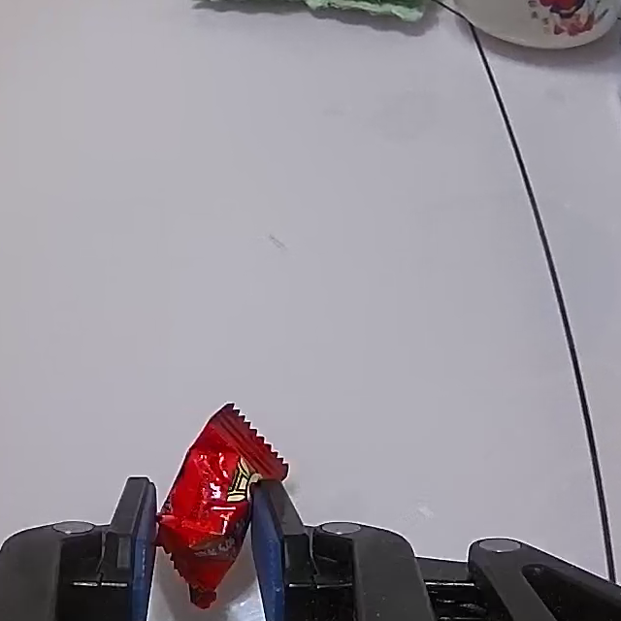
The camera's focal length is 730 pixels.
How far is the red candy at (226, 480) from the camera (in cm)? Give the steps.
Physical size ≈ 3.3 cm
Edge pixels: (175, 569), (255, 431)
Size in pixels = √((255 - 175)² + (569 - 431)²) = 160 px
Distance = focal length × physical size / size in pixels = 730 × 3.3 / 160 = 15.1 cm
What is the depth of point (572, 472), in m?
0.167
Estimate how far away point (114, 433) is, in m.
0.206
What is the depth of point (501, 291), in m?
0.206
